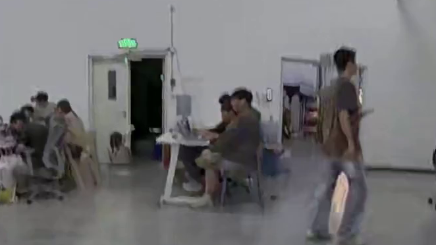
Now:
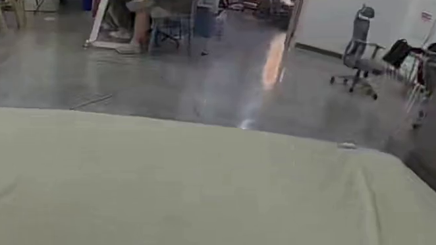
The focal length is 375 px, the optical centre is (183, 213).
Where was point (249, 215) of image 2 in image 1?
out of view
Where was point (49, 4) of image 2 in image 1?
[121, 158]
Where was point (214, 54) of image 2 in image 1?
[283, 197]
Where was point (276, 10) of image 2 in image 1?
[336, 136]
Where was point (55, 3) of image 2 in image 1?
[127, 156]
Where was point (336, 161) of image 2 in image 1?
out of view
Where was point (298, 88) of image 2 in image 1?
[368, 221]
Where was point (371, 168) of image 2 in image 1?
out of view
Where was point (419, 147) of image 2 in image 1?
out of view
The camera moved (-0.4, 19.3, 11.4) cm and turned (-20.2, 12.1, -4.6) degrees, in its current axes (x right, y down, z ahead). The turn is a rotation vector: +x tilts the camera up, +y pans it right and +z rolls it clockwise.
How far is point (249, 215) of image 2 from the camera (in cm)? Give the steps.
In image 1: out of view, so can't triangulate
Estimated depth ≈ 77.8 cm
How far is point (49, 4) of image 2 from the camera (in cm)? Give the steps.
In image 1: (121, 158)
Lens distortion: too large to triangulate
Estimated depth ≈ 547.9 cm
